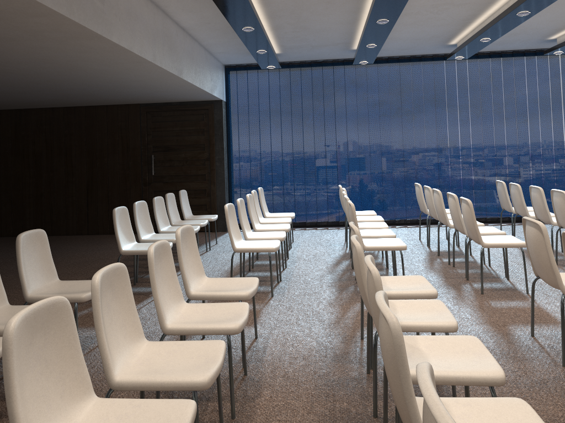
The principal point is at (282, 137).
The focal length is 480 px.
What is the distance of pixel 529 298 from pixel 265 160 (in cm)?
549

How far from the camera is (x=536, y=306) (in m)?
4.20

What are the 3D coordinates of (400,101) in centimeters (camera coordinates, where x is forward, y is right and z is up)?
(902, 220, 66)

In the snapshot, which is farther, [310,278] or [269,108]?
[269,108]

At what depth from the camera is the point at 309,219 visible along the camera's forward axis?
29.7 feet

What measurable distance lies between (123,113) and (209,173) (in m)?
2.00

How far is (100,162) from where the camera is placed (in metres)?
9.18

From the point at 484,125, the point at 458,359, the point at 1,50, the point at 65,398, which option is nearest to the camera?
the point at 65,398

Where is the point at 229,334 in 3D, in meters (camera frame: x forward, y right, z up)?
(2.62, -0.29, -1.07)

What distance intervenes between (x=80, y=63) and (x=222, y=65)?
4.07 m

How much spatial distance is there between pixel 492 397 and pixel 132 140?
8244 millimetres

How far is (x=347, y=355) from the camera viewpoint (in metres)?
3.32

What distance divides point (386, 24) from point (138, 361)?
472 cm

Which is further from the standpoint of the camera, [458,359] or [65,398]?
[458,359]

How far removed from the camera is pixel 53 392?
1.73 meters

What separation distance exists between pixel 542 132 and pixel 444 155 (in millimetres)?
1787

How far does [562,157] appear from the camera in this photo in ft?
28.7

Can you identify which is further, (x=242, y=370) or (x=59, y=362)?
(x=242, y=370)

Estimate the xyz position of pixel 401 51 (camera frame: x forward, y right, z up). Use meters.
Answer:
(8.58, 2.11, 1.52)

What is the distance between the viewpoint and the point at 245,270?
5.91 meters

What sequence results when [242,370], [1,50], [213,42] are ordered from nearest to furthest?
[242,370]
[1,50]
[213,42]

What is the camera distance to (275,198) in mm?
9114

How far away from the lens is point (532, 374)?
2.95m
